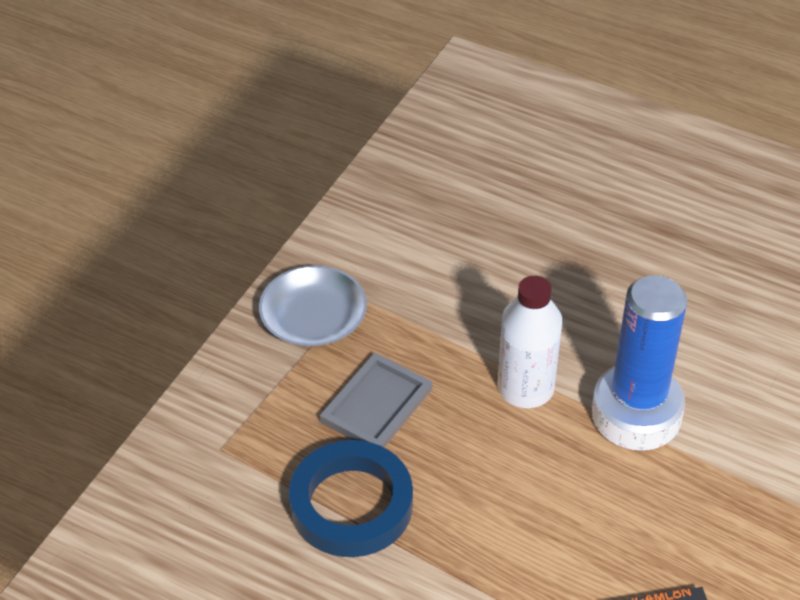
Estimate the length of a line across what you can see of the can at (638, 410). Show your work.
Actual span ≈ 8.2 cm
Edges: (593, 402), (681, 418)
Span in pixels = √((681 - 593)² + (418 - 402)²) = 89 px
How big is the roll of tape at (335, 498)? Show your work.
Actual span ≈ 10.9 cm
Edges: (290, 498), (412, 498)
Span in pixels = 412 - 290 = 122 px
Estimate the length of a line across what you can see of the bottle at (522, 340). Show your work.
Actual span ≈ 5.3 cm
Edges: (501, 338), (559, 344)
Span in pixels = √((559 - 501)² + (344 - 338)²) = 58 px
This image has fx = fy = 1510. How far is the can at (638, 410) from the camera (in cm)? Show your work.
Depth = focal length × actual span / span in pixels = 1510 × 8.2 / 89 = 139.1 cm
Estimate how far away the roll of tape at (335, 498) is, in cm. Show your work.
Depth = focal length × actual span / span in pixels = 1510 × 10.9 / 122 = 134.9 cm
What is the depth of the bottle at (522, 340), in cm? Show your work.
Depth = focal length × actual span / span in pixels = 1510 × 5.3 / 58 = 138.0 cm
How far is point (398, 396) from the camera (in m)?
1.46
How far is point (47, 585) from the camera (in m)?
1.32
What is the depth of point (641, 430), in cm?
139.2
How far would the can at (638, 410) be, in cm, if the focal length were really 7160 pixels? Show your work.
Depth = focal length × actual span / span in pixels = 7160 × 8.2 / 89 = 659.7 cm
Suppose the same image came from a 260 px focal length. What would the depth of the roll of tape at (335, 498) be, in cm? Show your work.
Depth = focal length × actual span / span in pixels = 260 × 10.9 / 122 = 23.2 cm
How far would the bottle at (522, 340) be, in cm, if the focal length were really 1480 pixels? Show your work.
Depth = focal length × actual span / span in pixels = 1480 × 5.3 / 58 = 135.2 cm
